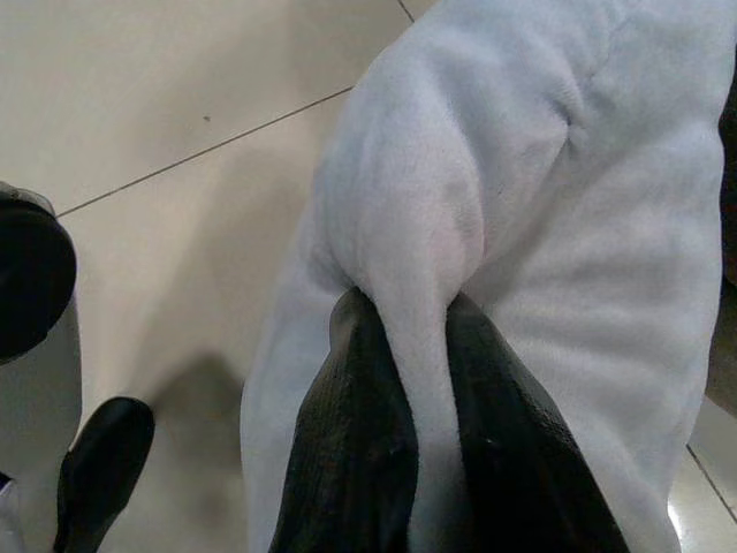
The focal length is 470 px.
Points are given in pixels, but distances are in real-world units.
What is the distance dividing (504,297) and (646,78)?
5.6 cm

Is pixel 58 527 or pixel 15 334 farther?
pixel 58 527

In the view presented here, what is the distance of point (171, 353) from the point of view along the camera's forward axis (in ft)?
1.797

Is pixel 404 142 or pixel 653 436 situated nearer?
pixel 404 142

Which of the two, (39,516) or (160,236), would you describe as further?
(160,236)

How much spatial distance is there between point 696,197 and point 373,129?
0.266 feet

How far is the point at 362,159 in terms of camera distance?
0.275 ft

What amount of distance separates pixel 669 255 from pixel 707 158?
2.4cm

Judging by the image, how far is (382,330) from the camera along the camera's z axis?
0.068 m

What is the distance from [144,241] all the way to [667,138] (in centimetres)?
58.1

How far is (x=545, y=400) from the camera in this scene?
0.204 feet

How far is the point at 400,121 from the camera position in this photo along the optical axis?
0.081 metres

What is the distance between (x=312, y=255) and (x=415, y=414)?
0.057 metres

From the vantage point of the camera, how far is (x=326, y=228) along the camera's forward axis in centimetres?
9.9

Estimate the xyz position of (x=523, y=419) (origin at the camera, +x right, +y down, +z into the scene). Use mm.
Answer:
(19, 19, 59)

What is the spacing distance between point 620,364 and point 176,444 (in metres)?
0.516

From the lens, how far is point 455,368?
0.065 meters

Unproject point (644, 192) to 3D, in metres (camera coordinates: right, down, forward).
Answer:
(0.063, -0.018, 0.106)

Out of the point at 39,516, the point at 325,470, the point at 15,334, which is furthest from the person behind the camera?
the point at 39,516

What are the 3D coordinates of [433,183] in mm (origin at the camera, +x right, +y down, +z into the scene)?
(10, -14, 73)

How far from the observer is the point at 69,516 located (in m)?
0.405

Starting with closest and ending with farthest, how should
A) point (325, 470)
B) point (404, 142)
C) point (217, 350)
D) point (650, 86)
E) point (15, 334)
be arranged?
point (325, 470), point (404, 142), point (650, 86), point (15, 334), point (217, 350)

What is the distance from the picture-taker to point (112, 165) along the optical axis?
0.597 m
